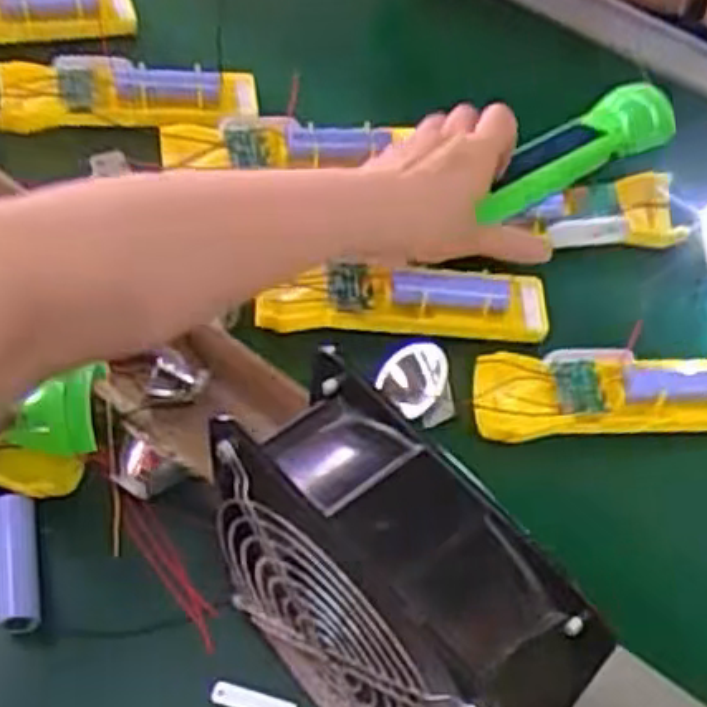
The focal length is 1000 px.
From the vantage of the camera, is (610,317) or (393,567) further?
(610,317)

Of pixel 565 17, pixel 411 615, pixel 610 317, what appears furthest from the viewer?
pixel 565 17

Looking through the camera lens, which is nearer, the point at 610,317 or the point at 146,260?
the point at 146,260

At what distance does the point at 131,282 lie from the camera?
391 mm

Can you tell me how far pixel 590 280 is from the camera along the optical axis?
631mm

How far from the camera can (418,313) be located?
1.837 feet

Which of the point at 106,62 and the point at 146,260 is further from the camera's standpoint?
the point at 106,62

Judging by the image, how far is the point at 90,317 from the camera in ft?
1.249

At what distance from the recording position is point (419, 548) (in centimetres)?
30.7

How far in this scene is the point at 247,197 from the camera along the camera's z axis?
1.484 feet

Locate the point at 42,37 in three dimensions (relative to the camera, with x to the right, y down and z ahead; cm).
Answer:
(-21.0, -20.9, 71.8)

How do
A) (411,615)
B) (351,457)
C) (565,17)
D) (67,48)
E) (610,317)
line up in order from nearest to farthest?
(411,615), (351,457), (610,317), (67,48), (565,17)

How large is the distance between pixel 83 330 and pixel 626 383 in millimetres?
287

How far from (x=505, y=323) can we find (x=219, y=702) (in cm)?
26.9

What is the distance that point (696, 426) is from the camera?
53.0 cm

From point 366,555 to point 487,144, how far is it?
32.4 centimetres

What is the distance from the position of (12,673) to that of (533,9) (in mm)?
629

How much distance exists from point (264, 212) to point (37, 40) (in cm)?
33.1

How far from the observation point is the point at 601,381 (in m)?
0.526

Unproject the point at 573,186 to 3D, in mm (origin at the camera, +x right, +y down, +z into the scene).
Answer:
(133, -98, 625)

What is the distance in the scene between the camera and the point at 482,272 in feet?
1.908

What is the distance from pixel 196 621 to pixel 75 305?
0.164m

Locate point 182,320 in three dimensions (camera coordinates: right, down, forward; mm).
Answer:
(-70, -12, 420)
